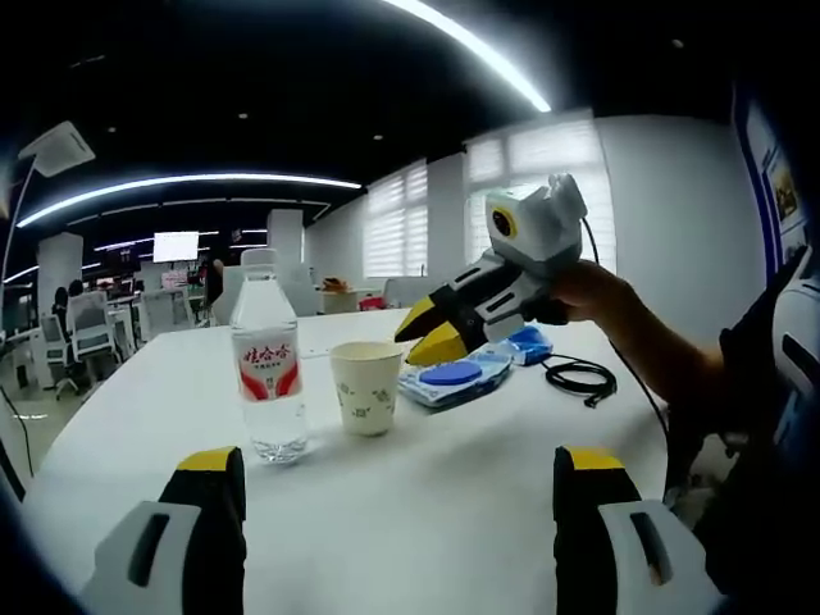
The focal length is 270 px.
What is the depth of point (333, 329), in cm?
79.2
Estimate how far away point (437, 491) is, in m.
0.173
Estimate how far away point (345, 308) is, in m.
3.359
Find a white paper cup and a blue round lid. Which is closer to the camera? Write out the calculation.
White paper cup: at (365, 368), depth ≈ 22.9 cm
Blue round lid: at (459, 372), depth ≈ 38.8 cm
Compare the depths: 22.9 < 38.8
Answer: white paper cup
